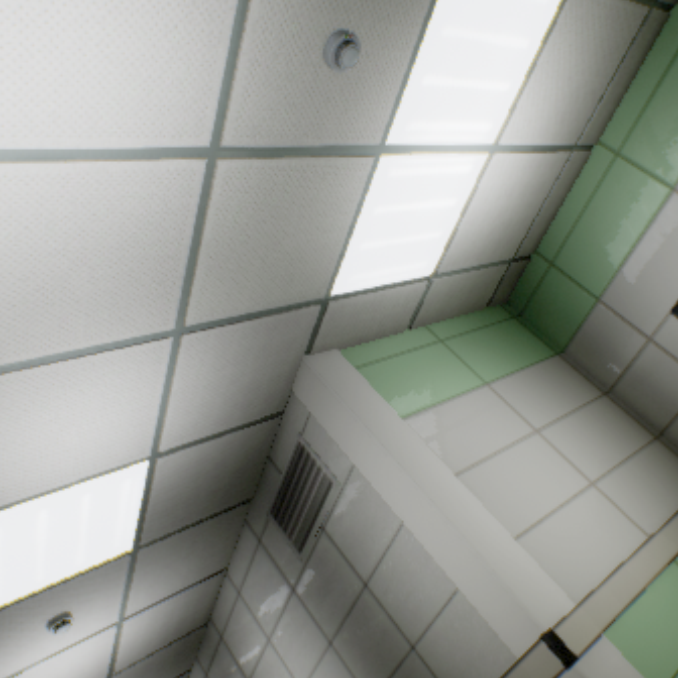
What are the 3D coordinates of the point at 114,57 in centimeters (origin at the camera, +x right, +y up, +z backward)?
(-77, 96, -226)

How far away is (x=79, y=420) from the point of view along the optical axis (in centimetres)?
334

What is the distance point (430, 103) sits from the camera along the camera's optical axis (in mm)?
3402

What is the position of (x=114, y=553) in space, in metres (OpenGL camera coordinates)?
(-1.51, -1.45, -4.40)

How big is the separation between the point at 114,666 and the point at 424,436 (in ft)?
12.2

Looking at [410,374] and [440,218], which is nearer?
[440,218]

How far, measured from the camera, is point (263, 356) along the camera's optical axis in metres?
3.97

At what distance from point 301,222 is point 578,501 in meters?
2.45

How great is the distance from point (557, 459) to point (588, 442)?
0.39 m

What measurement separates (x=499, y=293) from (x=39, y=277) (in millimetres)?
3871

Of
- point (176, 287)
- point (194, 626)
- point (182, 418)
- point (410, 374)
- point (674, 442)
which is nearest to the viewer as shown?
point (176, 287)

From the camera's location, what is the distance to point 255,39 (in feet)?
8.33

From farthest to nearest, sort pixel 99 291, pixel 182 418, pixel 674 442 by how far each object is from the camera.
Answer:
pixel 674 442 → pixel 182 418 → pixel 99 291

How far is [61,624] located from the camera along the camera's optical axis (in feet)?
14.6

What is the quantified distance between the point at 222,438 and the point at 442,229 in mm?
2016

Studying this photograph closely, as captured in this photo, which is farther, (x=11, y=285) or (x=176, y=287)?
(x=176, y=287)

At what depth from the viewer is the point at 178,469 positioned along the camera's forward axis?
4209 millimetres

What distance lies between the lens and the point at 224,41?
2.47m

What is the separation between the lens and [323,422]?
422 cm

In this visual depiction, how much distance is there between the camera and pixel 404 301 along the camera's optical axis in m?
4.60

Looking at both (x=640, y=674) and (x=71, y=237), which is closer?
(x=71, y=237)

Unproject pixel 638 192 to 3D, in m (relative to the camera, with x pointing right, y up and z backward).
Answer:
(2.21, 1.07, -4.67)

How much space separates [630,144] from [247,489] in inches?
151
